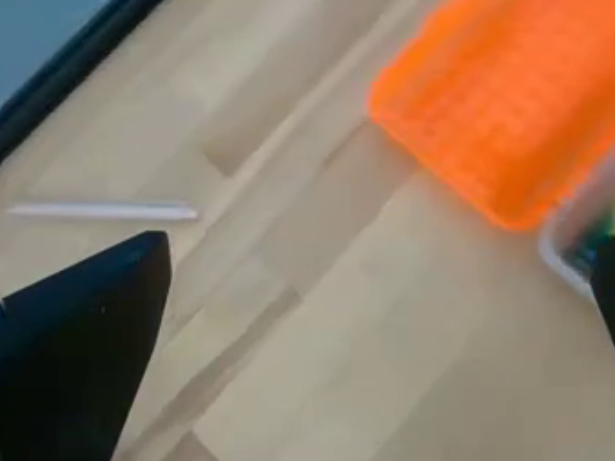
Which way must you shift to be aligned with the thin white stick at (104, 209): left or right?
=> Left
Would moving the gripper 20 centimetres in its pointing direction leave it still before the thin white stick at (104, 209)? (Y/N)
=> Y
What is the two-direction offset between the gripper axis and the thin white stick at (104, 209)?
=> 16.8 centimetres left, then 11.3 centimetres down
